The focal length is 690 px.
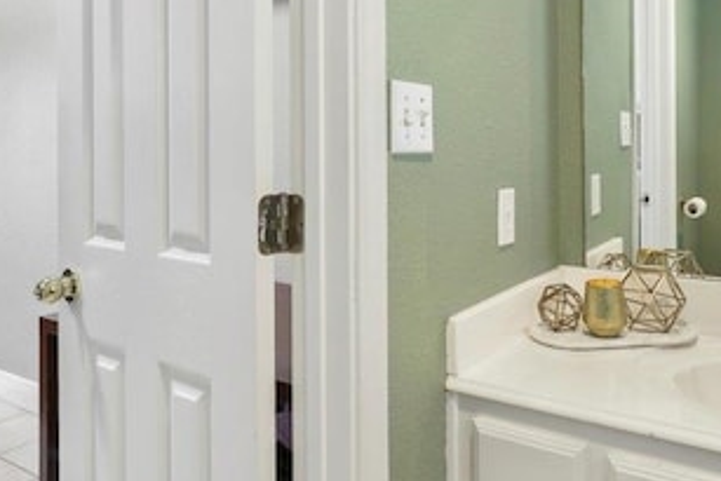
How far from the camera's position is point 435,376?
1.22m

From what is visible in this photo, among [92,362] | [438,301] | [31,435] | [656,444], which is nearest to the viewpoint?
[656,444]

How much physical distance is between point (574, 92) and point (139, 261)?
988 mm

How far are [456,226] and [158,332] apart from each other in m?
0.55

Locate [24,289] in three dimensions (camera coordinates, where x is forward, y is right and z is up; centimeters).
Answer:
(360, -159, -21)

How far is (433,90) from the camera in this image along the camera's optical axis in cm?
114

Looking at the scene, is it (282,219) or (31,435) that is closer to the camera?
(282,219)

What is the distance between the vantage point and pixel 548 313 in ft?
4.77

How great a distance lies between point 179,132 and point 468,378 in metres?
0.64

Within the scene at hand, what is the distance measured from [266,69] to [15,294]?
3.08m

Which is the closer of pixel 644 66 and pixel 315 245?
pixel 315 245

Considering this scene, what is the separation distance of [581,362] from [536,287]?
0.24 metres

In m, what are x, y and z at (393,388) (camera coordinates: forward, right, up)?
(1.13, 0.06, -0.22)

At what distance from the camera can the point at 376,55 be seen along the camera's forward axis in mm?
1004

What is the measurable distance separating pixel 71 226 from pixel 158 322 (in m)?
0.34

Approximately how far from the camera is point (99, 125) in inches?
53.3

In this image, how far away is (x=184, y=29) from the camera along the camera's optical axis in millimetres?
1136

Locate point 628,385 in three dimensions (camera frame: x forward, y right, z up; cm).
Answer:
(115, 45, -24)

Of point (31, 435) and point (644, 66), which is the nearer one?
point (644, 66)

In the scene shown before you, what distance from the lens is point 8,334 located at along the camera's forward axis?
12.3 feet

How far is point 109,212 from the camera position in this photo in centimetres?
136

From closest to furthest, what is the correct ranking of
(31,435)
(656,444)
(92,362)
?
(656,444) < (92,362) < (31,435)

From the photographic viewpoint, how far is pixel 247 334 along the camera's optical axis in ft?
3.58
